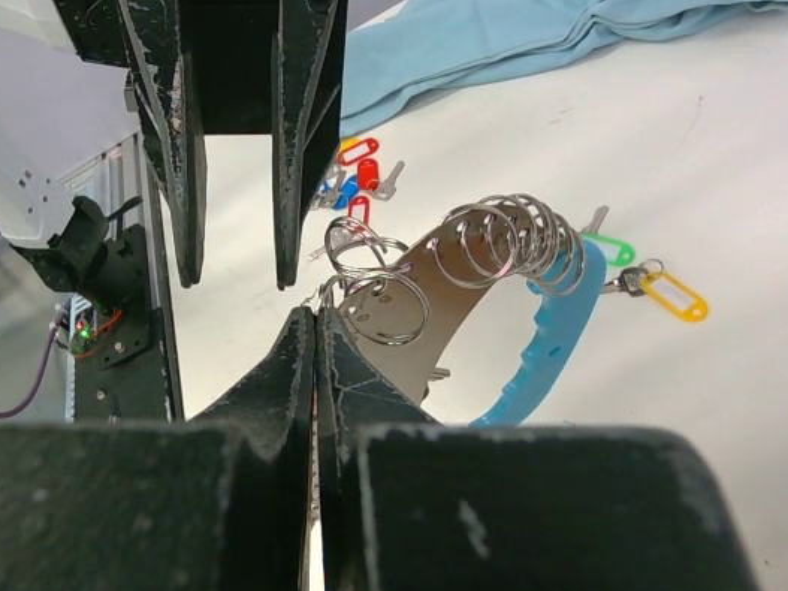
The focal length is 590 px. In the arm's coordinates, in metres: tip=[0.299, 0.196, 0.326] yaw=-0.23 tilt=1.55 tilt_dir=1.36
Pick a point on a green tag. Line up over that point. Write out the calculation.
Green tag: pixel (618, 253)
Spot straight below the gripper: (510, 548)
Gap right in the image ≈ 0.124 m
Gap up in the image ≈ 0.204 m
Image right, in the arm's axes = (cos(yaw), sin(yaw)) = (cos(-0.23), sin(-0.23)) = (0.974, -0.228)
Image up, in the arm's axes = (-sin(yaw), cos(yaw)) = (0.228, 0.974)
Move = gap right · image right + gap up · image up = 0.124 · (0.974, -0.228) + 0.204 · (0.228, 0.974) = (0.167, 0.170) m
New position = tip + move = (0.299, 0.196) + (0.167, 0.170) = (0.466, 0.366) m
Length of the move = √(0.167² + 0.170²) = 0.238 m
Lined up before the move (within 0.02 m)? 0.238 ≥ 0.02, so no
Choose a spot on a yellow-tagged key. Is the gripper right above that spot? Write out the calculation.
Yellow-tagged key: pixel (661, 286)
Spot straight below the gripper: (510, 548)
Gap right in the image ≈ 0.144 m
Gap up in the image ≈ 0.166 m
Image right, in the arm's axes = (cos(yaw), sin(yaw)) = (cos(-0.23), sin(-0.23)) = (0.974, -0.228)
Image up, in the arm's axes = (-sin(yaw), cos(yaw)) = (0.228, 0.974)
Move = gap right · image right + gap up · image up = 0.144 · (0.974, -0.228) + 0.166 · (0.228, 0.974) = (0.178, 0.129) m
New position = tip + move = (0.299, 0.196) + (0.178, 0.129) = (0.477, 0.325) m
Length of the move = √(0.178² + 0.129²) = 0.220 m
Lined up (within 0.02 m)? 0.220 ≥ 0.02, so no
